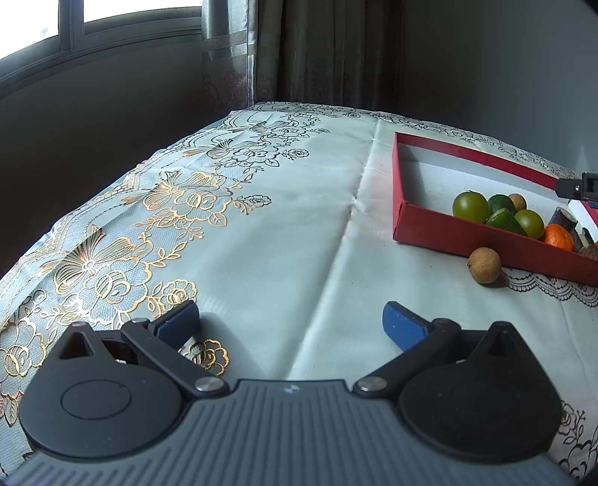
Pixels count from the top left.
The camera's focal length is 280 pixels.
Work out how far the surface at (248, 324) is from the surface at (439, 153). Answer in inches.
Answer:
12.1 inches
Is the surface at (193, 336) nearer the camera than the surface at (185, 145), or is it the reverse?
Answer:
the surface at (193, 336)
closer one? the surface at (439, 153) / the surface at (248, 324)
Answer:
the surface at (248, 324)
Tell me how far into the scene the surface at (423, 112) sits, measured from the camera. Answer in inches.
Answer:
42.4 inches
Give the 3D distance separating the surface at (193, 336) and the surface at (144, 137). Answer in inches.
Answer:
26.5 inches
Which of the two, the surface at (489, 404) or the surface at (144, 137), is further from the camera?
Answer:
the surface at (144, 137)
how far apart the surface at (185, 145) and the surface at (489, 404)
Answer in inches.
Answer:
16.3 inches
